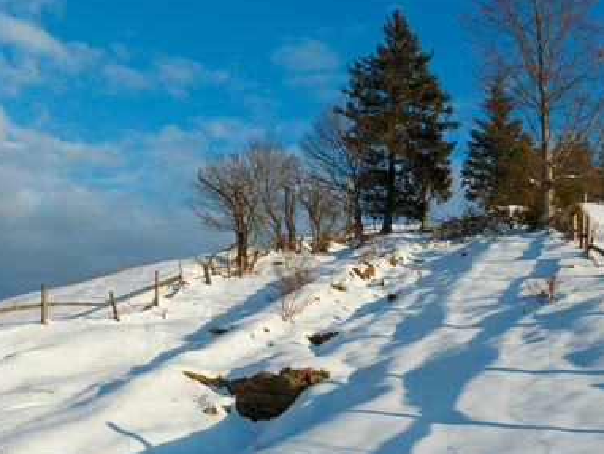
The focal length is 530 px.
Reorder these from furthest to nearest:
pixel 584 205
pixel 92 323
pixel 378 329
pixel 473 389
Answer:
pixel 584 205 → pixel 92 323 → pixel 378 329 → pixel 473 389

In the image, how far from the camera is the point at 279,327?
50.2ft

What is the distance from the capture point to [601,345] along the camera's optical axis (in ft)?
27.0

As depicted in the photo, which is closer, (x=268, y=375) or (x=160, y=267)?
(x=268, y=375)

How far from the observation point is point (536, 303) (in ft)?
37.6

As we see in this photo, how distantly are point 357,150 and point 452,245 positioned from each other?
971cm

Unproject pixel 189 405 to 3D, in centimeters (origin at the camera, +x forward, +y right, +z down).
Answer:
(1055, -224, 353)

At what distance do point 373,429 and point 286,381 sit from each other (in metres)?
3.92

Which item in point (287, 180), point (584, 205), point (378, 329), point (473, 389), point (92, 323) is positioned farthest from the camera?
point (287, 180)

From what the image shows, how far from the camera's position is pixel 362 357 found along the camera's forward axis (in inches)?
442

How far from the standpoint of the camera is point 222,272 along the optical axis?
27.5m

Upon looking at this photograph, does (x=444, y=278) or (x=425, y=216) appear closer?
(x=444, y=278)

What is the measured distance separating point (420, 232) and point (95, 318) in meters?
18.6

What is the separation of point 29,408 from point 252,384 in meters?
4.48

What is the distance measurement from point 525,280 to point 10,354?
544 inches

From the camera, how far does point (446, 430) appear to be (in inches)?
250

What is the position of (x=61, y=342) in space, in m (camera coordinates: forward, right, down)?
(14.95, -6.86, 3.25)

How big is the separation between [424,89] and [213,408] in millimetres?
26253

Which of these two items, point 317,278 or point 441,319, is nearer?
point 441,319

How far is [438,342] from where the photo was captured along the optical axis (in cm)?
1057

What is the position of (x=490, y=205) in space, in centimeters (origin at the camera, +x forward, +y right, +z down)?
(2711, 960, -112)

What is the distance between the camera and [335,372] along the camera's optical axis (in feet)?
34.5

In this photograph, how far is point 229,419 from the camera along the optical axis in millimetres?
10386
